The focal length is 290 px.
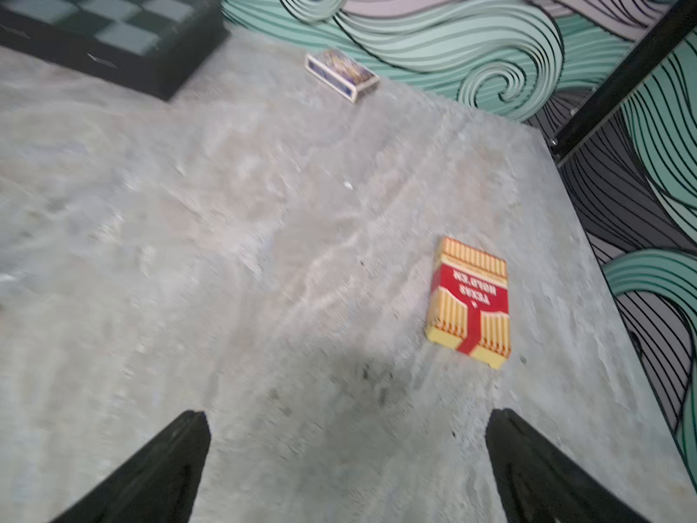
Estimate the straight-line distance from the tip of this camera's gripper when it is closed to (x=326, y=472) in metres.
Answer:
0.111

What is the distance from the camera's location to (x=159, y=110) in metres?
0.300

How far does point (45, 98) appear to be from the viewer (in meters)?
0.263

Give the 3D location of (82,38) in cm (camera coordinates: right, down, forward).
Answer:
(-25.5, -19.8, 26.9)

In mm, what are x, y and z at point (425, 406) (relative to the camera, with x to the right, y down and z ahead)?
(57, 99, 219)

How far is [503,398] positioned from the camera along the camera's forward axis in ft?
0.781

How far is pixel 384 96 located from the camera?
1.477 feet

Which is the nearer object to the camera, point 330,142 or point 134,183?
point 134,183

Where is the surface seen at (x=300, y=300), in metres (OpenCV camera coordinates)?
(-0.038, 0.029, 0.235)

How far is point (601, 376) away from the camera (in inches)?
10.98

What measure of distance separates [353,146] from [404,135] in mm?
91

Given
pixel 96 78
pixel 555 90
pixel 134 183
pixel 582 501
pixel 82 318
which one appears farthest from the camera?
pixel 555 90

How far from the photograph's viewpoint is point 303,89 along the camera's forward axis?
1.301ft

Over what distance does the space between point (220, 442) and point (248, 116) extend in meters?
0.306

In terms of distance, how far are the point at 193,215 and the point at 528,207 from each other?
40.5 centimetres

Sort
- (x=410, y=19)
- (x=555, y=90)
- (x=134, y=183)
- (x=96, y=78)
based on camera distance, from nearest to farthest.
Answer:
(x=134, y=183)
(x=96, y=78)
(x=410, y=19)
(x=555, y=90)

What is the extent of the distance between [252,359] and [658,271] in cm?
48.4

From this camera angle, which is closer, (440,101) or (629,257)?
(629,257)

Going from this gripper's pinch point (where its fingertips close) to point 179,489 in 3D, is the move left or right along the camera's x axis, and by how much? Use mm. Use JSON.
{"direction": "left", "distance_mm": 46}

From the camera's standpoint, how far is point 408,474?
193mm

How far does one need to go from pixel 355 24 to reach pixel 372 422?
1.679 ft

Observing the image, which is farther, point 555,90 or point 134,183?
point 555,90

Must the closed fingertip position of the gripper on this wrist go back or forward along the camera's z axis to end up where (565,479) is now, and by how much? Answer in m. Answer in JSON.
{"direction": "back", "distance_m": 0.028}

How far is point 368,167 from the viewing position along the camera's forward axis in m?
0.352

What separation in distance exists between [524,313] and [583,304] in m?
0.085

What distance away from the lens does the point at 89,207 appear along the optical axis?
0.226 metres

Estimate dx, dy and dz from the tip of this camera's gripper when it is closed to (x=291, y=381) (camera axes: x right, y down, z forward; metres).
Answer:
(-0.037, 0.027, 0.106)
